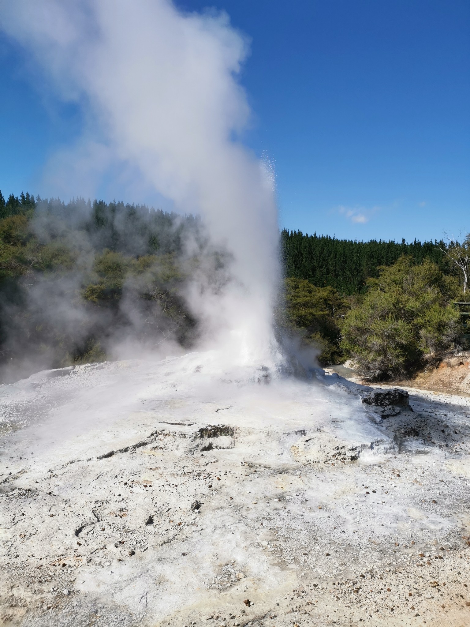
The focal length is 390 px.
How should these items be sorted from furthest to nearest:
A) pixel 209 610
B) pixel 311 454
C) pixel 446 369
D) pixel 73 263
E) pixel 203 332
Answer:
pixel 73 263
pixel 446 369
pixel 203 332
pixel 311 454
pixel 209 610

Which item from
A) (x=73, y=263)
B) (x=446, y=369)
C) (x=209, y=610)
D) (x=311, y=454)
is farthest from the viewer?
(x=73, y=263)

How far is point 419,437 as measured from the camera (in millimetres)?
5469

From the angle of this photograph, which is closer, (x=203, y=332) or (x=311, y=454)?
(x=311, y=454)

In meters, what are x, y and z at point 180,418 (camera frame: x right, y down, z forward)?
(-0.78, 1.51, 5.61)

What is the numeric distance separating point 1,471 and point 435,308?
542 inches

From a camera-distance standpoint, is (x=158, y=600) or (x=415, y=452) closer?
(x=158, y=600)

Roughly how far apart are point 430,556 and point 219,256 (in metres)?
9.92

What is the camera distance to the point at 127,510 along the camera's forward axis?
12.3 feet

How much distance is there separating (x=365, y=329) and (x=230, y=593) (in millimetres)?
13466

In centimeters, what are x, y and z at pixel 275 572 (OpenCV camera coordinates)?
(31, 197, 298)

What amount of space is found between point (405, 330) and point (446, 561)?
38.5ft

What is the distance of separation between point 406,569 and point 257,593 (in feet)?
3.93

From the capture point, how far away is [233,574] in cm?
295

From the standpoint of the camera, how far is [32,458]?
4.79m

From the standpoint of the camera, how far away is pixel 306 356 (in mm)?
9836

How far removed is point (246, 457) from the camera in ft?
16.1

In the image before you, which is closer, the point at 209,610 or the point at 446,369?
the point at 209,610

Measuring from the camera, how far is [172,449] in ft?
16.4

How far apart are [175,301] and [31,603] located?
13.8 metres

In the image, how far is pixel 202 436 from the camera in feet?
17.1

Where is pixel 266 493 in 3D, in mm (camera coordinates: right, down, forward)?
(334, 1878, 4082)

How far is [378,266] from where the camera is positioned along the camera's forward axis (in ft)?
99.9
